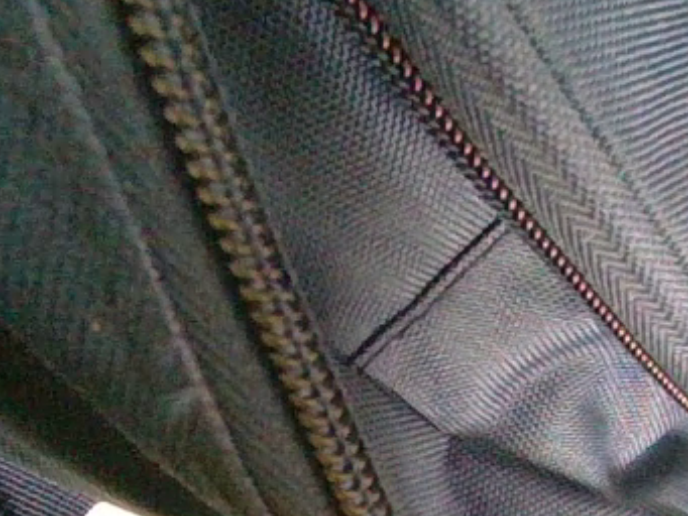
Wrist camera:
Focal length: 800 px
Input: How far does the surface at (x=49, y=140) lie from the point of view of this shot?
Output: 6.5 cm
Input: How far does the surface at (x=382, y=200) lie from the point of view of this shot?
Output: 8.6 cm
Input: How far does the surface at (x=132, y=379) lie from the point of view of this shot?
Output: 7.2 cm
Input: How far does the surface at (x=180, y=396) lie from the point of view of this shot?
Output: 7.2 cm
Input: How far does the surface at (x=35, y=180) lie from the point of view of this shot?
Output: 6.6 cm
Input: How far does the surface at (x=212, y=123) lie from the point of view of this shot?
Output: 6.6 cm
